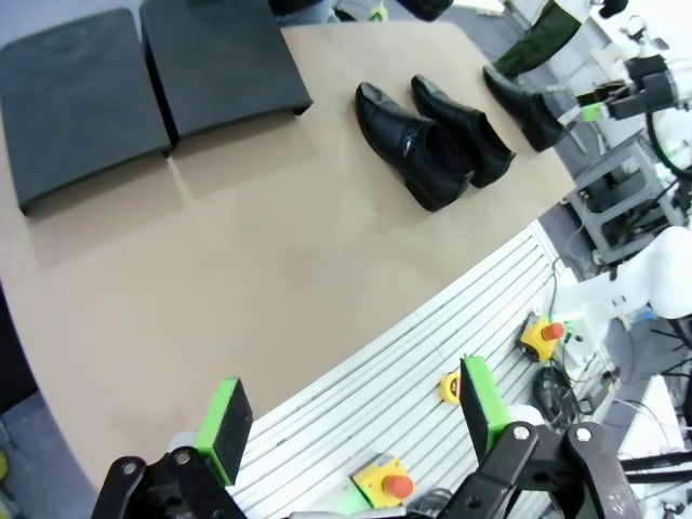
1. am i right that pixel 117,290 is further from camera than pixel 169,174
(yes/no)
no
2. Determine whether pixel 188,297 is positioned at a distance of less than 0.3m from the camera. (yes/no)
no
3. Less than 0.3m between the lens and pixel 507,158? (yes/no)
no
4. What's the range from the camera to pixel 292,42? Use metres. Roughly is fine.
0.68
